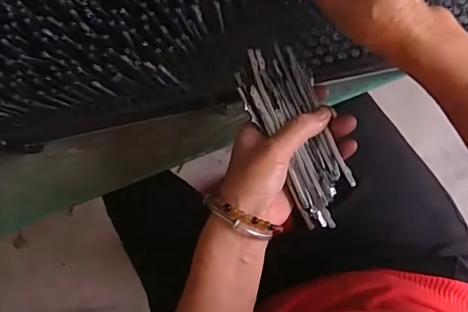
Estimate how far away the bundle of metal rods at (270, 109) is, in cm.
34.9
